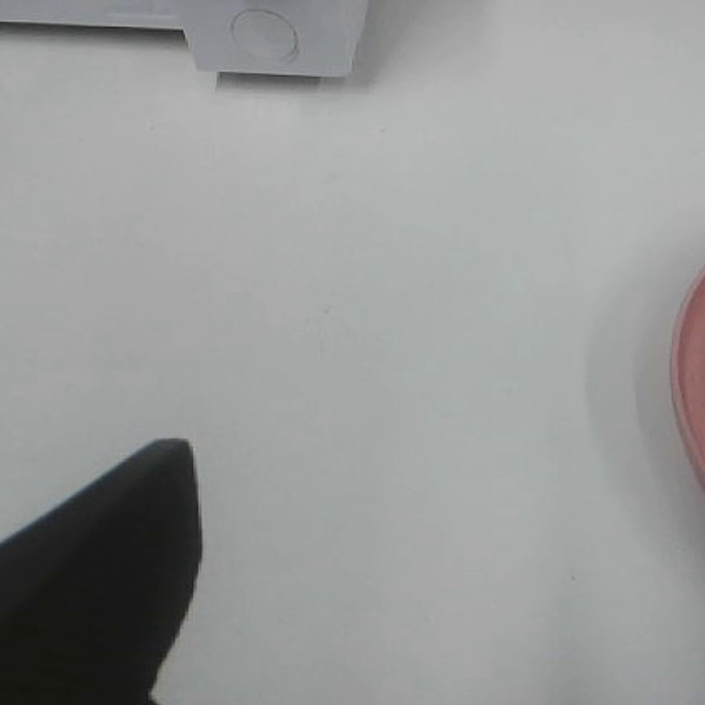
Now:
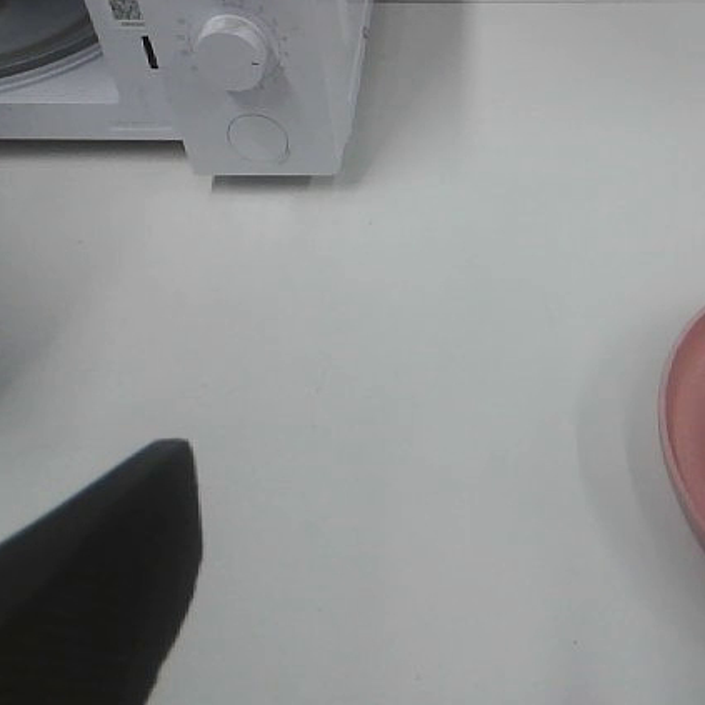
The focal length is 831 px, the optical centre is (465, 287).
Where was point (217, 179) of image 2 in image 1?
[221, 75]
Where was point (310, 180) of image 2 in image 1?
[320, 81]
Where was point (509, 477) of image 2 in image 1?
[515, 411]
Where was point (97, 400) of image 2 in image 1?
[101, 312]
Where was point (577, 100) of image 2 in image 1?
out of view
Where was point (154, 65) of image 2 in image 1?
out of view
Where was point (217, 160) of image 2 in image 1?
[220, 56]
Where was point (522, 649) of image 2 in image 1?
[520, 583]
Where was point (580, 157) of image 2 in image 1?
[607, 64]
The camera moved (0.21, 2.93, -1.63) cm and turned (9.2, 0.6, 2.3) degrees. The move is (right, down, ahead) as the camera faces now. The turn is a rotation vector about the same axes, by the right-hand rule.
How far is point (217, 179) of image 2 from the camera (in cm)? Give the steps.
Same point in image 1: (221, 75)
Lens distortion: small
Without the rotation = (221, 75) rotated by (-9.2, -0.6, -2.3) degrees = (213, 222)
Disparity in y = 222 − 179 = 43 px
Pixels from centre = 222 − 287 = -65 px
Depth = (focal length × move down − pixels from centre × move ahead) ÷ disparity = (831 × 2.93 − (-65) × (-1.63)) ÷ 43 = (2434.83 − 105.95) ÷ 43 = 2328.88 ÷ 43 = 54.2 cm
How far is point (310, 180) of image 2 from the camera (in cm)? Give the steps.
Same point in image 1: (320, 81)
Lens distortion: small
Without the rotation = (320, 81) rotated by (-9.2, -0.6, -2.3) degrees = (310, 224)
Disparity in y = 224 − 180 = 44 px
Pixels from centre = 224 − 287 = -63 px
Depth = (focal length × move down − pixels from centre × move ahead) ÷ disparity = (831 × 2.93 − (-63) × (-1.63)) ÷ 44 = (2434.83 − 102.69) ÷ 44 = 2332.14 ÷ 44 = 53.0 cm
